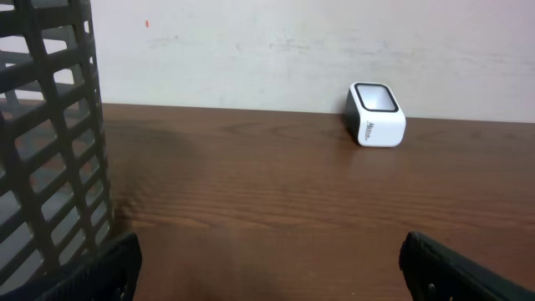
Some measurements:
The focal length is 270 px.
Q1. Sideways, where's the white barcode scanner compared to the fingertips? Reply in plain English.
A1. Roughly 18.5 cm right.

